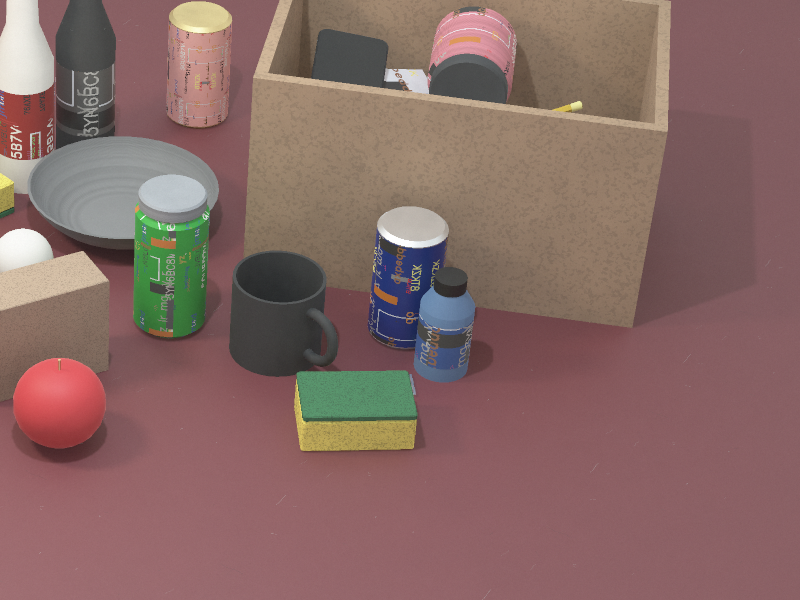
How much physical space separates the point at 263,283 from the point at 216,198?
0.157 meters

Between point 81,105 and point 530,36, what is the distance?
1.506ft

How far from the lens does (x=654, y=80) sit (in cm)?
209.8

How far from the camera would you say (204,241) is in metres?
1.998

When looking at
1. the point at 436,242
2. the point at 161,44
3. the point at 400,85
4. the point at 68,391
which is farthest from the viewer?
the point at 161,44

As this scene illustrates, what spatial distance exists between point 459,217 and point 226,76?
1.276 ft

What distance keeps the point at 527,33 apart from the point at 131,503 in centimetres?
68.2

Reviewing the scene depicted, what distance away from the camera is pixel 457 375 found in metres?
2.026

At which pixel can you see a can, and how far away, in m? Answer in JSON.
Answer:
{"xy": [198, 64], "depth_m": 2.302}

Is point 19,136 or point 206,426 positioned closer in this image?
point 206,426

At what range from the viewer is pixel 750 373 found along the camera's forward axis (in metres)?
2.077

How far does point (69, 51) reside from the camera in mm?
2190

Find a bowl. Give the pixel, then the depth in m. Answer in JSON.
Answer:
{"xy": [107, 185], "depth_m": 2.233}

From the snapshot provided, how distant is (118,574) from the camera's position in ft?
5.837

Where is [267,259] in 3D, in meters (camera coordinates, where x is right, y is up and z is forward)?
(-0.122, 0.037, 2.032)

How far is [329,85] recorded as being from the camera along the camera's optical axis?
6.596 ft

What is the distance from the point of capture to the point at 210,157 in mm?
2307

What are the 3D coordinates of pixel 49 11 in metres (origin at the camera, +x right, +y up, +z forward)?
(-0.403, 0.332, 2.535)

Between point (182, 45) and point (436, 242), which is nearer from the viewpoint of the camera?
point (436, 242)
